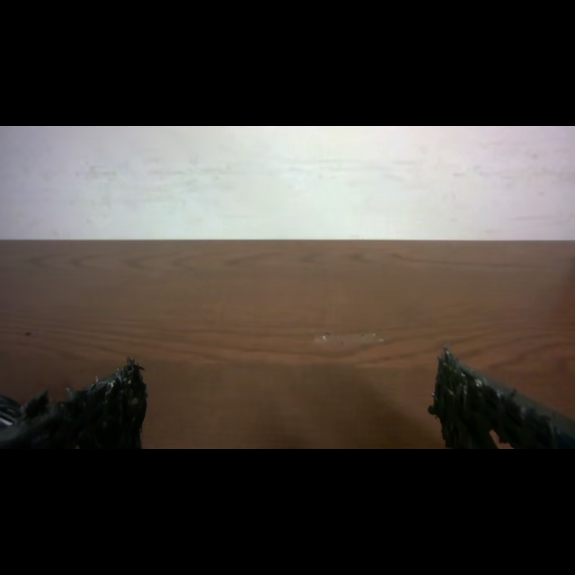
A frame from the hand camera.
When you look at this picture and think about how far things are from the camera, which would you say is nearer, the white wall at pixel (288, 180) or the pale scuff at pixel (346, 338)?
pale scuff
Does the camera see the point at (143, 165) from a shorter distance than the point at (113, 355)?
No
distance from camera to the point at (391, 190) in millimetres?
556
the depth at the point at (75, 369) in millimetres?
330
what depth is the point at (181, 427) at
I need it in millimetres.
261
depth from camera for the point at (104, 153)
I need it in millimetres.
539
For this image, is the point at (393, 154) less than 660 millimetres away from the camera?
Yes
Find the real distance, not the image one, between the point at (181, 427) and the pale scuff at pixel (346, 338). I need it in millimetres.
198
